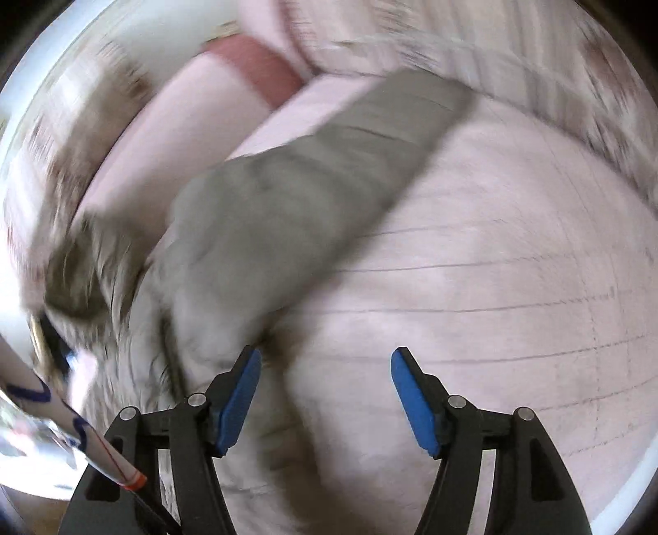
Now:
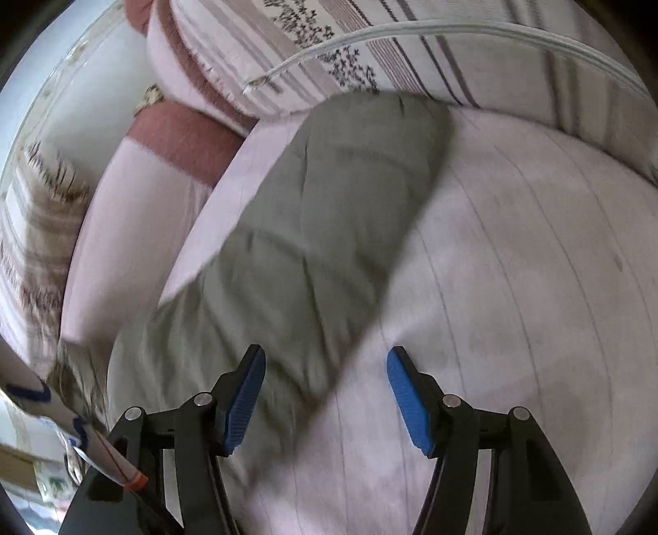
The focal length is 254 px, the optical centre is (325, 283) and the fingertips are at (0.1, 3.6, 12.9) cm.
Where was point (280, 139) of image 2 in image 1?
[344, 89]
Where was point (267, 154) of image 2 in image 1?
[331, 96]
